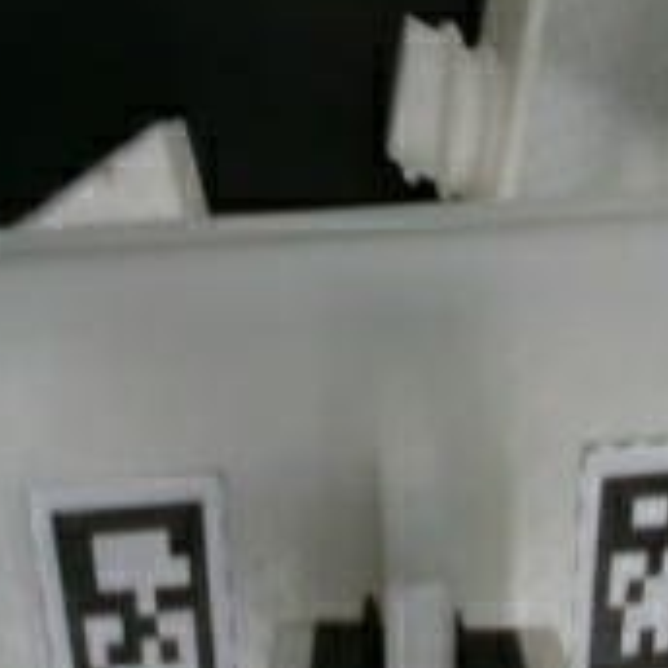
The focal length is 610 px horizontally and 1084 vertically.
How far apart, point to point, are point (580, 29) and point (262, 83)? (Unit: cm) 9.8 centimeters
Guess how far point (580, 29) is from the lens. (Unit: cm) Looks like 18.5 centimeters.
Looking at this photo, what's the depth of point (374, 118)? (Unit: cm) About 18.8 centimeters from the camera.
Is point (549, 13) in excess of 40 centimeters from the lens? no
Compute the norm of the vector from point (219, 153) to point (374, 118). (Unit: cm) I get 4.8 centimeters.
Point (549, 13) is how far from point (36, 95)? (Unit: cm) Straight line: 15.4 centimeters.
what is distance of point (36, 95) to the camera
(Unit: cm) Estimated at 18.9 centimeters.
does the camera sit more than 30 centimeters from point (262, 83) no
